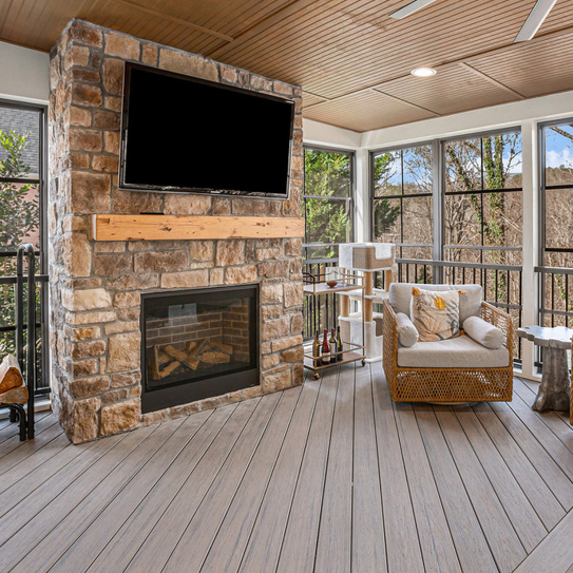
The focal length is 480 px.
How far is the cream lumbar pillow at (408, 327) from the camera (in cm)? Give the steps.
Endpoints: (404, 313), (408, 347)
True size ~ 25.1 cm
Apparent size = sqrt((408 - 404)**2 + (347 - 313)**2) = 34 px
Depth = focal length * true size / apparent size = 480 * 25.1 / 34 = 354.4 cm
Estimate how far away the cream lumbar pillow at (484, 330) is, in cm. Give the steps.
Endpoints: (463, 321), (504, 344)
True size ~ 34.4 cm
Apparent size = sqrt((504 - 463)**2 + (344 - 321)**2) = 47 px
Depth = focal length * true size / apparent size = 480 * 34.4 / 47 = 351.3 cm
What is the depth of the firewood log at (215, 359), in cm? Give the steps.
Endpoints: (197, 358), (230, 358)
True size ~ 24.9 cm
Apparent size = 230 - 197 = 33 px
Depth = focal length * true size / apparent size = 480 * 24.9 / 33 = 362.2 cm
